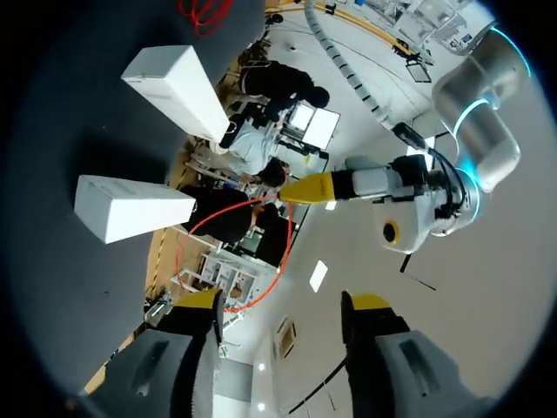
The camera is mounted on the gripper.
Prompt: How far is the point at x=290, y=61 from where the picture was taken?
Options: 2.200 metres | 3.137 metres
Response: 2.200 metres

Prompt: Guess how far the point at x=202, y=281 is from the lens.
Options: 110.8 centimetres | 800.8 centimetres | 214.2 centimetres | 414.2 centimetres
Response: 414.2 centimetres

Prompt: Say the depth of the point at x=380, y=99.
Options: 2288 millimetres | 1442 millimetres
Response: 2288 millimetres

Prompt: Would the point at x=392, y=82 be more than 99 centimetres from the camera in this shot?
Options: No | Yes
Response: Yes

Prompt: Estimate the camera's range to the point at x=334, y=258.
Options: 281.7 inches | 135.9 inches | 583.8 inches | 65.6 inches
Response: 135.9 inches

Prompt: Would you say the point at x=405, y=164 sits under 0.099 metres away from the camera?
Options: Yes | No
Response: No

